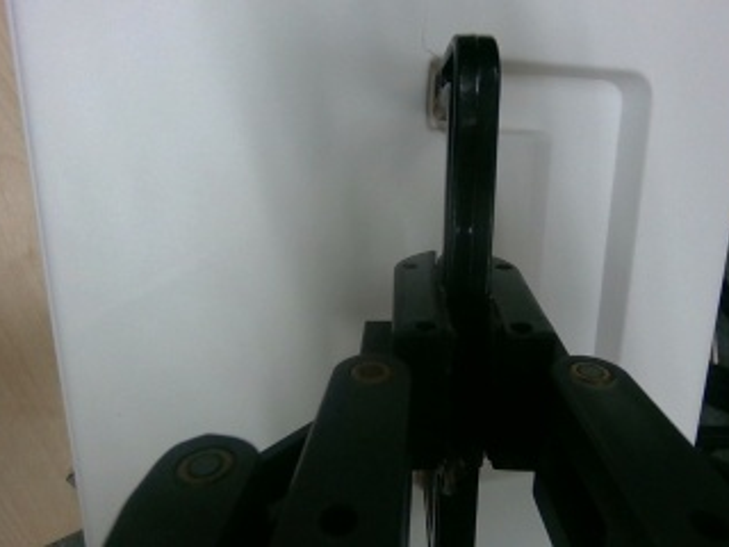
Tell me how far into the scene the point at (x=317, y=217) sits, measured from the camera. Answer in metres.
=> 0.160m
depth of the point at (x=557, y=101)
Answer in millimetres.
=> 160mm
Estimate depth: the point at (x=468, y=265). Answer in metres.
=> 0.082m
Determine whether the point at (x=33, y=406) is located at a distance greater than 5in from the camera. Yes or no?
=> Yes
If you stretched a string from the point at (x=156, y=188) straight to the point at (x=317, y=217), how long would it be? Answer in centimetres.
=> 4.8cm
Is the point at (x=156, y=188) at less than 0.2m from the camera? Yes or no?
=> Yes
